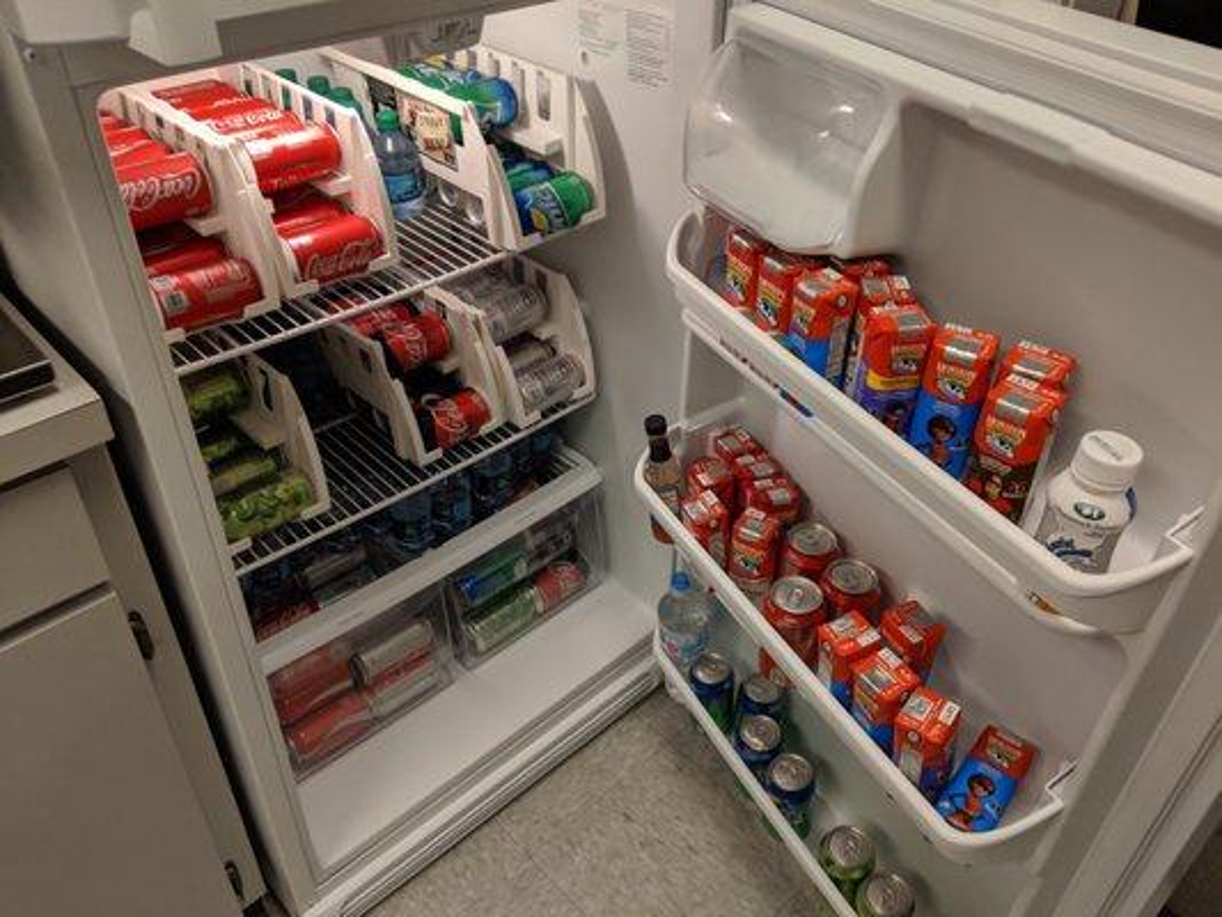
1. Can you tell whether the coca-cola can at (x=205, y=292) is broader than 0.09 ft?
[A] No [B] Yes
B
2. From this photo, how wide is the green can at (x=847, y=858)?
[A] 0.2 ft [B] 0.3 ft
A
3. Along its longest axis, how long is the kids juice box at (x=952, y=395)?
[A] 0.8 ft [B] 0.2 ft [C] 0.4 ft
C
